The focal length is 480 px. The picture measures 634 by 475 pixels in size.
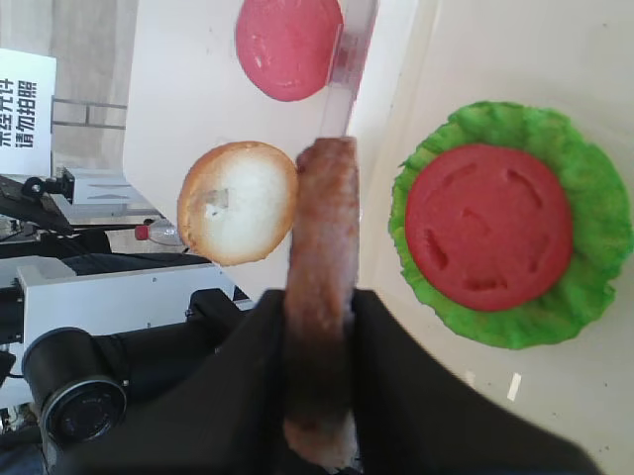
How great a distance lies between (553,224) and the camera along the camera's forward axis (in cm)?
21.1

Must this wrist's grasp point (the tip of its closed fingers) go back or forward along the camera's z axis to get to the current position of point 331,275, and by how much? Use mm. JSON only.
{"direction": "back", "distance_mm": 25}

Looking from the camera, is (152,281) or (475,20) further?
(152,281)

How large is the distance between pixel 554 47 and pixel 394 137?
105 mm

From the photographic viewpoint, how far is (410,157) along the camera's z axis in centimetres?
27.2

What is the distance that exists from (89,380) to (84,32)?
11.041 feet

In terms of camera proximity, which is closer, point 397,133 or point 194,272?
point 397,133

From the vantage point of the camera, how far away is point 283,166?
0.362 meters

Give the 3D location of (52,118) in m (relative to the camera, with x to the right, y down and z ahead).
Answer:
(-1.481, -0.572, 2.699)

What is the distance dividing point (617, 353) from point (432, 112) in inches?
6.23

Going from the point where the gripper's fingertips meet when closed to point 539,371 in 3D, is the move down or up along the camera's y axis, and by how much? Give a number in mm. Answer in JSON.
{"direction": "down", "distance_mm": 50}

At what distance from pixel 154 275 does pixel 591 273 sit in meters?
0.942

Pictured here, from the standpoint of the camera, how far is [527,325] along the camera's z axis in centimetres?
22.6

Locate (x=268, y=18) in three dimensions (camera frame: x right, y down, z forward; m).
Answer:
(-0.031, -0.124, 0.297)

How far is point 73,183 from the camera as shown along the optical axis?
3.828 feet

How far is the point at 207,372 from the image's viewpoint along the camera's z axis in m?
0.081

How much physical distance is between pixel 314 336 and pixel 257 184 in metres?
0.263

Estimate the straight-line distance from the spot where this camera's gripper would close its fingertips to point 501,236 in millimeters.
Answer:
136

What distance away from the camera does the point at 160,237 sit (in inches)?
45.76

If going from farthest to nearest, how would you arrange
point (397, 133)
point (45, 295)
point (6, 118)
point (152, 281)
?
1. point (6, 118)
2. point (152, 281)
3. point (45, 295)
4. point (397, 133)

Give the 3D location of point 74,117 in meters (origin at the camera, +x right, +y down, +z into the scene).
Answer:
(-1.572, -0.671, 3.130)

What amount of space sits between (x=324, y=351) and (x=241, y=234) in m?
0.265

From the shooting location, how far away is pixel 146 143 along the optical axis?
2.095 feet

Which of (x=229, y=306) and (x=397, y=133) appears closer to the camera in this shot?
(x=397, y=133)

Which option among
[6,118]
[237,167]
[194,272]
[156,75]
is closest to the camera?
[237,167]

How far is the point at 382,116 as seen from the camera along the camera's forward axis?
0.315m

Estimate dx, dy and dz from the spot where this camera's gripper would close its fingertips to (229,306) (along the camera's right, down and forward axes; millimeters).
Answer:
(-94, 63, 382)
